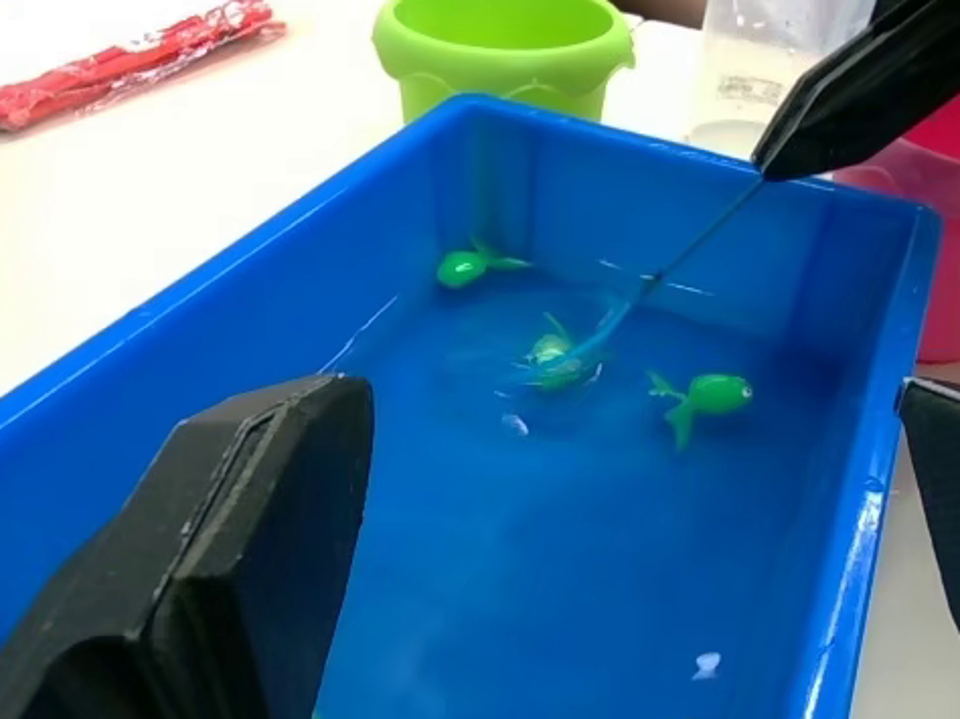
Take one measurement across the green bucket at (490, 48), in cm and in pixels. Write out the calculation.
Actual size ≈ 10.0 cm
Edges: (375, 48), (630, 48)
Size in pixels = 630 - 375 = 255 px
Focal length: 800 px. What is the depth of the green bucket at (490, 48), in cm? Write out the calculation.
Depth = focal length × actual size / size in pixels = 800 × 10.0 / 255 = 31.4 cm
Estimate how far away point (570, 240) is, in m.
0.302
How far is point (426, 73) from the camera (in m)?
0.302
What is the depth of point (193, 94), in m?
0.478
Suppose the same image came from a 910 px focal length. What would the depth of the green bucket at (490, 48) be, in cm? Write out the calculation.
Depth = focal length × actual size / size in pixels = 910 × 10.0 / 255 = 35.7 cm
